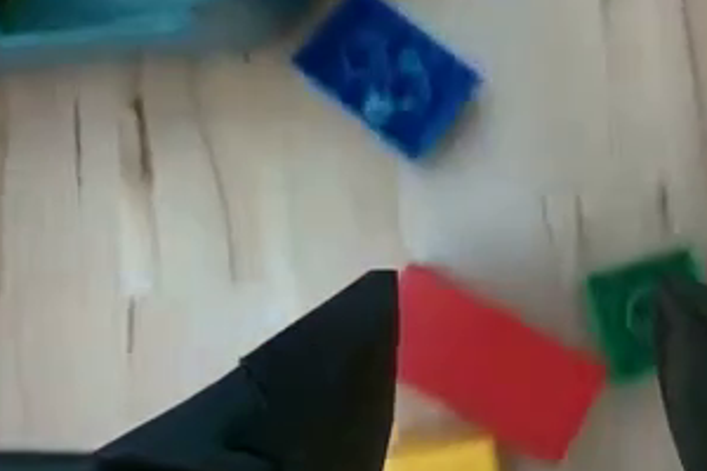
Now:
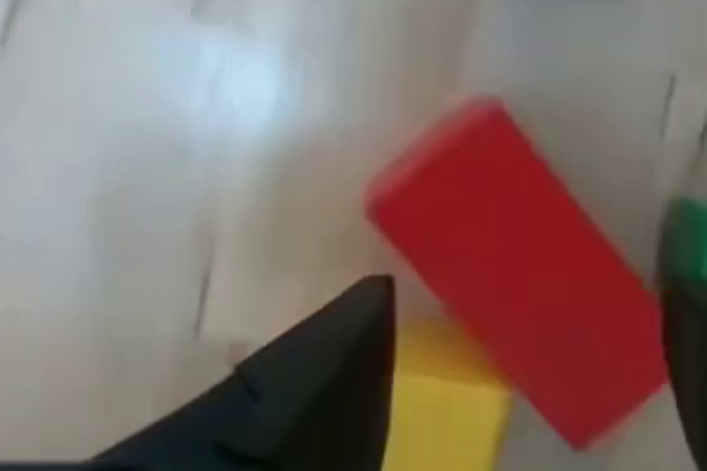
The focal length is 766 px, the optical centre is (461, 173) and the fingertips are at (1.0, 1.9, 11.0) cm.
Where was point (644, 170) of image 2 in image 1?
[548, 265]
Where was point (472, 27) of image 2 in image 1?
[400, 222]
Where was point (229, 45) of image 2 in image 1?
[260, 291]
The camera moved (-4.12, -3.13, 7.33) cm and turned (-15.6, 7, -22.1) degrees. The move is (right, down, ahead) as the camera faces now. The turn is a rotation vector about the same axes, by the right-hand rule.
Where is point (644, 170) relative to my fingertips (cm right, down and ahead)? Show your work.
Match in image 1: (548, 265)
Lens distortion: small
Corrected for the turn = (548, 265) rotated by (15.6, -7, 22.1) degrees = (455, 68)
Shift in x = 455 − 644 = -189 px
Pixels from centre = 455 − 461 = -6 px
Depth = (focal length × move right − pixels from centre × move ahead) ÷ shift = (766 × (-4.12) − (-6) × 7.33) ÷ (-189) = (-3155.92 − (-43.98)) ÷ (-189) = -3111.94 ÷ (-189) = 16.5 cm
Right of the camera = (x − centre x) × depth ÷ focal length = (644 − 461) × 16.5 ÷ 766 = 3.9 cm
Down from the camera = (y − centre y) × depth ÷ focal length = (170 − 173) × 16.5 ÷ 766 = -0.1 cm
Offset = (right, down, depth) − fingertips = (3.9, -0.1, 16.5) − (1.0, 1.9, 11.0) = (2.9, -2.0, 5.5) cm
Between the fingers? no
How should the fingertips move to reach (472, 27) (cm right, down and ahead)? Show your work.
Match in image 1: (400, 222)
Lens distortion: small
Corrected for the turn = (400, 222) rotated by (15.6, -7, 22.1) degrees = (330, -32)
Shift in x = 330 − 472 = -142 px
Pixels from centre = 330 − 461 = -131 px
Depth = (focal length × move right − pixels from centre × move ahead) ÷ shift = (766 × (-4.12) − (-131) × 7.33) ÷ (-142) = (-3155.92 − (-960.23)) ÷ (-142) = -2195.69 ÷ (-142) = 15.5 cm
Right of the camera = (x − centre x) × depth ÷ focal length = (472 − 461) × 15.5 ÷ 766 = 0.2 cm
Down from the camera = (y − centre y) × depth ÷ focal length = (27 − 173) × 15.5 ÷ 766 = -3.0 cm
Offset = (right, down, depth) − fingertips = (0.2, -3.0, 15.5) − (1.0, 1.9, 11.0) = (-0.8, -4.9, 4.5) cm
Between the fingers? no
